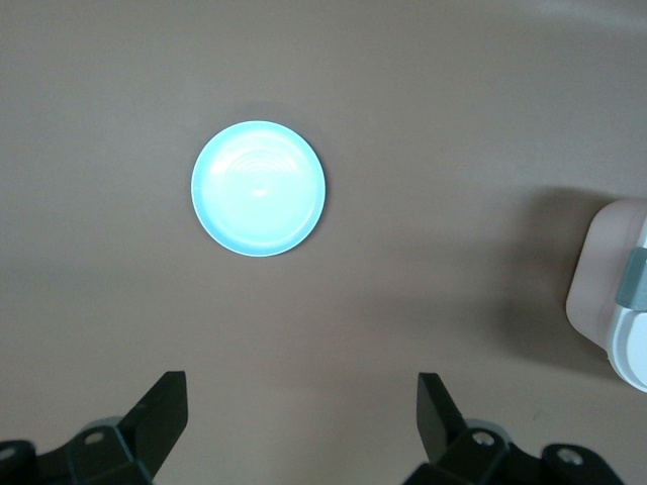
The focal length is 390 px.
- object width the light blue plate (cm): 18.6
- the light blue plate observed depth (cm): 54.9
